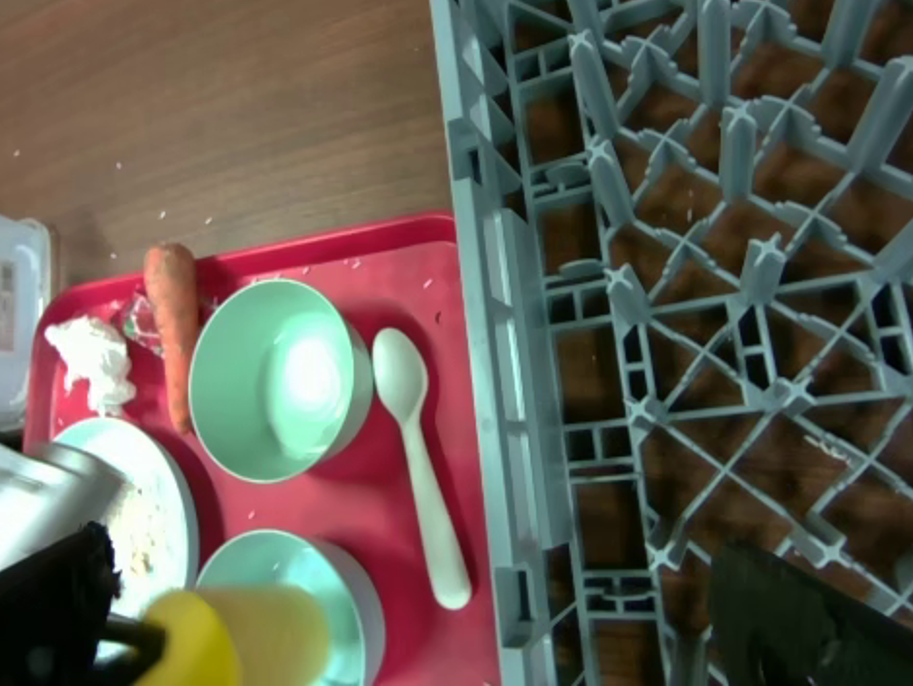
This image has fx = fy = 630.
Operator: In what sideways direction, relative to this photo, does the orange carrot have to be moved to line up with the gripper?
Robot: right
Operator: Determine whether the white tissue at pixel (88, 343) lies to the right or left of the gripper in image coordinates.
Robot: left
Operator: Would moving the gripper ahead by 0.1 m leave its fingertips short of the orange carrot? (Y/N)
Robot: Y
